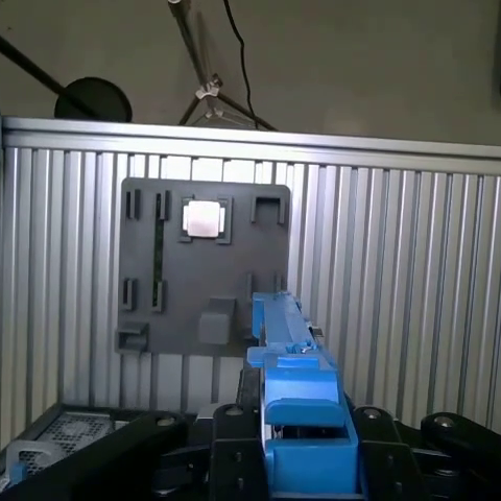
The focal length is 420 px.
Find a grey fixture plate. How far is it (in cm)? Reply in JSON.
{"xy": [205, 271], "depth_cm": 50.7}
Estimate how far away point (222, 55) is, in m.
1.302
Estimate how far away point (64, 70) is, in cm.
128.7
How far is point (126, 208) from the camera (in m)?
0.485
